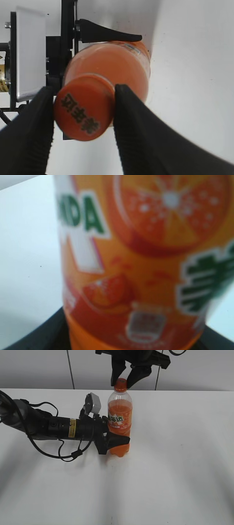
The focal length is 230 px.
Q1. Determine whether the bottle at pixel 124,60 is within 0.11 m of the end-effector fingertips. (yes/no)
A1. yes

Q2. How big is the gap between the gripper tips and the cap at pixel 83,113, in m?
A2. 0.013 m

